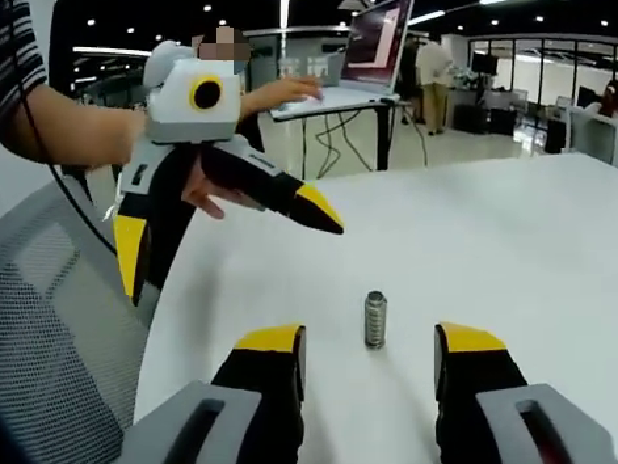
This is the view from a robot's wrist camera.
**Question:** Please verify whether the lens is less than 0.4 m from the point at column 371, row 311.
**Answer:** yes

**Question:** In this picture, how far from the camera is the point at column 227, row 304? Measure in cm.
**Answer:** 27.4 cm

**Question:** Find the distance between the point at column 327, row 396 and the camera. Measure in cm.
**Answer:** 17.8 cm

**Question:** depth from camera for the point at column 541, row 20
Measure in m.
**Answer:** 2.691 m

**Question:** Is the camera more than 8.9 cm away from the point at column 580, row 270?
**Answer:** yes

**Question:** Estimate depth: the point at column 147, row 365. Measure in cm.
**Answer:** 20.6 cm

